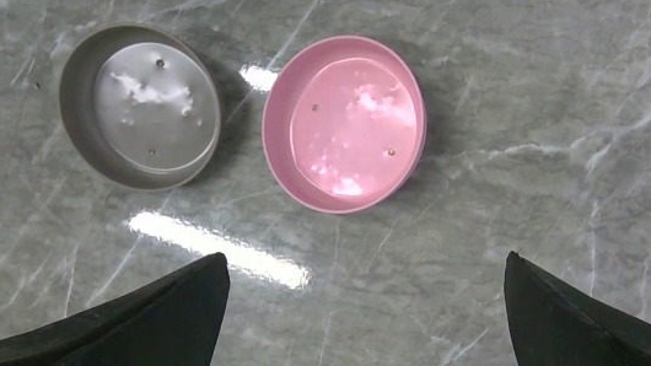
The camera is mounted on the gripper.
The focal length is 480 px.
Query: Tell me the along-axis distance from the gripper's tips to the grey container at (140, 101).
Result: 7.7 inches
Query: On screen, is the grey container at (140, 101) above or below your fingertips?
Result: above
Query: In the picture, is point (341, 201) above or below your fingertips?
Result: above
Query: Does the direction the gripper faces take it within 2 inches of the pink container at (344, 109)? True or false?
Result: false
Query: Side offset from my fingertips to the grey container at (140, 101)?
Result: left by 6.6 inches
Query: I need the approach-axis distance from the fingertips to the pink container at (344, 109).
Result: 7.0 inches
